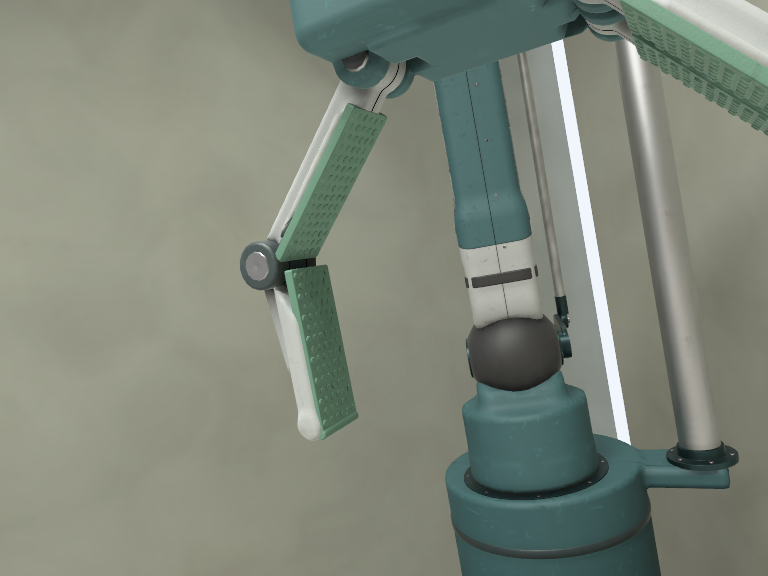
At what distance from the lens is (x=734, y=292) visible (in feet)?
5.070

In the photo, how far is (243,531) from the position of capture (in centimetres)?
190.6

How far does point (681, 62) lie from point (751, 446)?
1.746m

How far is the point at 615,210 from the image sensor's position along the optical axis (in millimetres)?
1923

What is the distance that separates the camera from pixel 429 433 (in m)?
2.096

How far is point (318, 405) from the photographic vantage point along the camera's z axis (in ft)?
0.750

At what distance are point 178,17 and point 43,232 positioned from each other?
0.799 meters

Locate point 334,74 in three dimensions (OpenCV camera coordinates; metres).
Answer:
(-0.171, -0.737, 2.023)

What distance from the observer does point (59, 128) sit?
69.88 inches

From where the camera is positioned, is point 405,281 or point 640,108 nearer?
point 640,108

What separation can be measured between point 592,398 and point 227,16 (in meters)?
1.912

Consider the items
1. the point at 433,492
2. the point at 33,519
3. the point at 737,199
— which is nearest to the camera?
the point at 737,199

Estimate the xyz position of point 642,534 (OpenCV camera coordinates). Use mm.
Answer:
(348, 331, 788)

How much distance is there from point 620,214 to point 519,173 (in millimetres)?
451

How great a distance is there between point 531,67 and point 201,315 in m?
1.526

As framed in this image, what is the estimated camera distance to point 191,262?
187.6 centimetres

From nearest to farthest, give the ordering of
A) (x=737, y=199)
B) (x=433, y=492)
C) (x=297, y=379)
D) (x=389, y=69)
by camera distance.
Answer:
(x=389, y=69) → (x=297, y=379) → (x=737, y=199) → (x=433, y=492)

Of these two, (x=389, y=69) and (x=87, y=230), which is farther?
(x=87, y=230)

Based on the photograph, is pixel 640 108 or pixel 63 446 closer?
pixel 640 108

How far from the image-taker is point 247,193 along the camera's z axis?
1931 millimetres

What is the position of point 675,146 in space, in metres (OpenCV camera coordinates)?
(0.817, -0.397, 1.643)

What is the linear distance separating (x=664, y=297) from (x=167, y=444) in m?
1.570

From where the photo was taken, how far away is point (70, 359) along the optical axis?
69.73 inches
